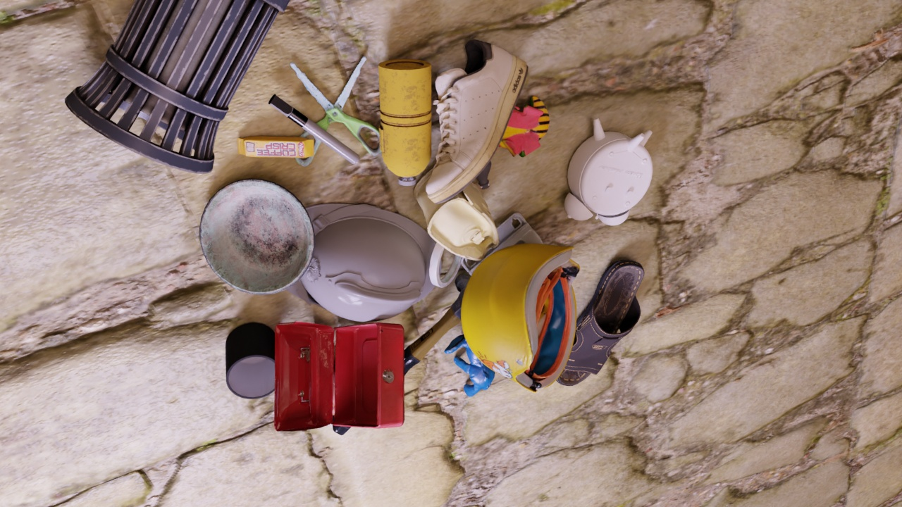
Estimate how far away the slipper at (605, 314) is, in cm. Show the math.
Edges: (638, 263), (568, 385)
Real span across the view ≈ 25.4 cm
Span in pixels = √((638 − 568)² + (385 − 263)²) = 141 px
Focal length ≈ 650 px
Depth = focal length × real span ÷ span in pixels = 650 × 25.4 ÷ 141 = 117.1 cm
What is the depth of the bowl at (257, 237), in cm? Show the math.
Edges: (257, 179), (257, 294)
Real span across the view ≈ 15.7 cm
Span in pixels = 294 − 179 = 115 px
Depth = focal length × real span ÷ span in pixels = 650 × 15.7 ÷ 115 = 88.7 cm
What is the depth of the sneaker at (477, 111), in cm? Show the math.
Edges: (495, 45), (431, 202)
Real span across the view ≈ 22.3 cm
Span in pixels = √((495 − 431)² + (202 − 45)²) = 170 px
Depth = focal length × real span ÷ span in pixels = 650 × 22.3 ÷ 170 = 85.3 cm
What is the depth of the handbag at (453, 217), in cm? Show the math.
Edges: (430, 171), (467, 259)
Real span across the view ≈ 13.7 cm
Span in pixels = √((467 − 430)² + (259 − 171)²) = 95 px
Depth = focal length × real span ÷ span in pixels = 650 × 13.7 ÷ 95 = 93.7 cm
